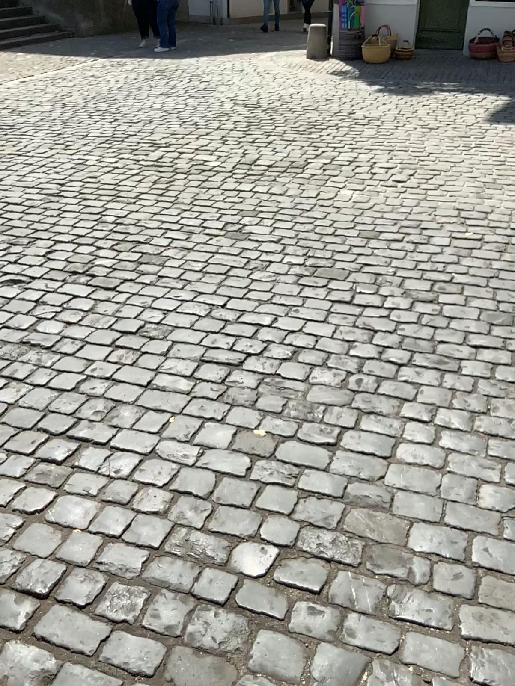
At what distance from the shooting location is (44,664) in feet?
5.55

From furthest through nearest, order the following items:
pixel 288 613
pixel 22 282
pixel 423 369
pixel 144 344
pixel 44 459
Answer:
1. pixel 22 282
2. pixel 144 344
3. pixel 423 369
4. pixel 44 459
5. pixel 288 613

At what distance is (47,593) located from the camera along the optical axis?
6.14ft

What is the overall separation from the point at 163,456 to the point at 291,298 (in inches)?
50.9

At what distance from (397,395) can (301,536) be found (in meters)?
0.83

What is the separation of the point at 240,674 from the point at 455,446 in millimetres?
1124

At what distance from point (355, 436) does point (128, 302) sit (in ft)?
4.98

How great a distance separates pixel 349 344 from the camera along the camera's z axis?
9.88 feet

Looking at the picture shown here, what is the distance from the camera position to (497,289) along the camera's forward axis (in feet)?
11.3

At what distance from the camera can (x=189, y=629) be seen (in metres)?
1.77

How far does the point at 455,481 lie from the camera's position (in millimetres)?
2233

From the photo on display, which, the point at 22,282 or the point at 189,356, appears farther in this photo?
the point at 22,282

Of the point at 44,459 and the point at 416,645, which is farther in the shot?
the point at 44,459

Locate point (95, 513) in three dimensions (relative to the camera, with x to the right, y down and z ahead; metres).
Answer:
(-0.51, 0.54, 2.14)

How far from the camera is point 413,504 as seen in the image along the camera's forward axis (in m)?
2.15

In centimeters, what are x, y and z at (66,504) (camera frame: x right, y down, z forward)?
(-61, 51, 218)

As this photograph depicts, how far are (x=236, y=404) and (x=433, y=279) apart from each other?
1.46 metres

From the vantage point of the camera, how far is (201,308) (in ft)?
11.0

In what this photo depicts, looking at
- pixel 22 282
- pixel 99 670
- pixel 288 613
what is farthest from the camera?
pixel 22 282

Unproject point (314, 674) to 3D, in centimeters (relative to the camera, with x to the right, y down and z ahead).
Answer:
(14, 81, 166)

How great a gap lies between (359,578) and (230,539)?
40 centimetres

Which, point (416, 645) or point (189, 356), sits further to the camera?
point (189, 356)

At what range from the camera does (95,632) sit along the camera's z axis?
1764 mm
